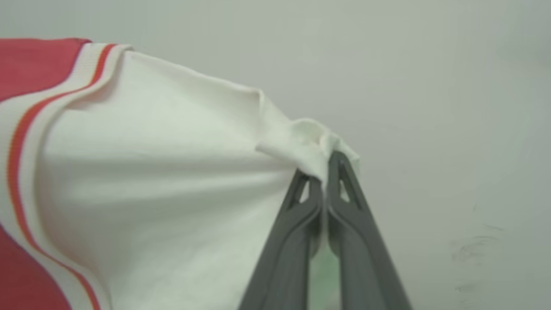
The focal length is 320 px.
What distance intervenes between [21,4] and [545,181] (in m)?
0.931

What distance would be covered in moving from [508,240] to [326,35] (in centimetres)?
48.3

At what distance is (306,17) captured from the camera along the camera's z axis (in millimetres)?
470

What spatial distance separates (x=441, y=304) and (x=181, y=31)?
0.699 meters

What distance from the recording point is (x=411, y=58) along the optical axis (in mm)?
453

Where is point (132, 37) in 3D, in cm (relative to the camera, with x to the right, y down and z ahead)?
(-23.2, -19.3, 54.8)

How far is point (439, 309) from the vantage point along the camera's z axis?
0.615 meters

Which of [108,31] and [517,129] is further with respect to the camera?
[108,31]

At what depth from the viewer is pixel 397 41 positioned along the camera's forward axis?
44.9 centimetres

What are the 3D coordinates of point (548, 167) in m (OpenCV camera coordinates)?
(0.446, 0.022, 0.461)

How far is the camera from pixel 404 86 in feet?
1.541

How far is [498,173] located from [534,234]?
0.145m

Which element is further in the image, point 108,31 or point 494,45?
point 108,31

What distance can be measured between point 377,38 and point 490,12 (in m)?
0.163

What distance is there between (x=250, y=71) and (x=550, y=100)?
0.469 m

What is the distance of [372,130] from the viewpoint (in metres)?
0.507

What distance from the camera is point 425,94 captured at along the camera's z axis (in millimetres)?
466

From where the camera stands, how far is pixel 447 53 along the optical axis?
1.435ft

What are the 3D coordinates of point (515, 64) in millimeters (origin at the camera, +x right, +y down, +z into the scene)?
(354, -135, 418)

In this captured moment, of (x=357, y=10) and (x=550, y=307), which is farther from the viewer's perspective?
(x=550, y=307)

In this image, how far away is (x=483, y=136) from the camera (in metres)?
0.467
